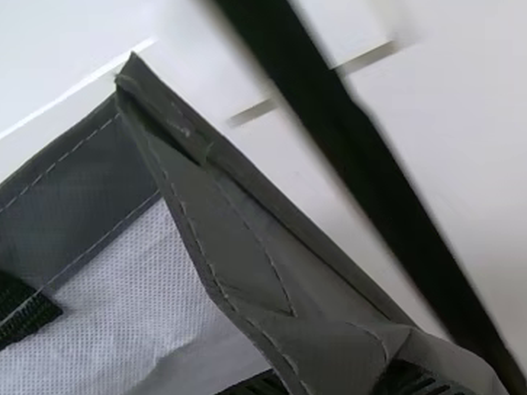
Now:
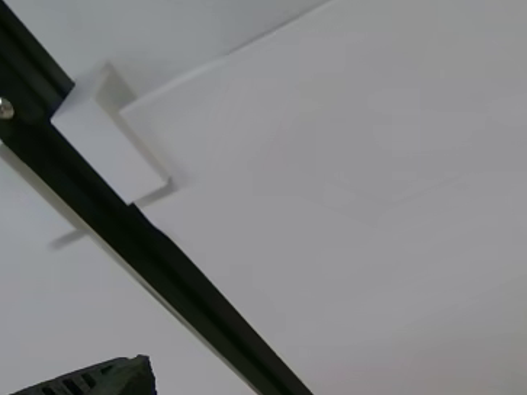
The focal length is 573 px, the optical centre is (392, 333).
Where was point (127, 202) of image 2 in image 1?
[333, 65]
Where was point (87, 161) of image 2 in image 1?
[297, 6]
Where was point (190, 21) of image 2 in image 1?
out of view
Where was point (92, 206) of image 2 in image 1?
[292, 71]
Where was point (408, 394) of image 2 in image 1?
out of view
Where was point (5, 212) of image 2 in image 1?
[187, 75]
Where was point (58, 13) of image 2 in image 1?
out of view
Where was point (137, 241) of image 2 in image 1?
[337, 122]
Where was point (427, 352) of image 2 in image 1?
out of view
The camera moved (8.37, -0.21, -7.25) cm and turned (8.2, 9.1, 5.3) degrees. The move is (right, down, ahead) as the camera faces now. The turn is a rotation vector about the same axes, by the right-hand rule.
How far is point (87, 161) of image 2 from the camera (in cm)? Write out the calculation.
In image 1: (297, 6)
Lens distortion: small
Without the rotation = (297, 6) rotated by (-8.2, -9.1, -5.3) degrees = (184, 110)
Parallax in x = 184 − 87 = 97 px
Pixels from centre = 184 − 392 = -208 px
Depth = (focal length × move right − pixels from centre × move ahead) / parallax = (573 × 8.37 − (-208) × (-7.25)) / 97 = (4796.01 − 1508) / 97 = 3288.01 / 97 = 33.9 cm
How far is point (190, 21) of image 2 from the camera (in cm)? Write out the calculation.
In image 1: out of view, so can't triangulate
Depth ≈ 41.9 cm
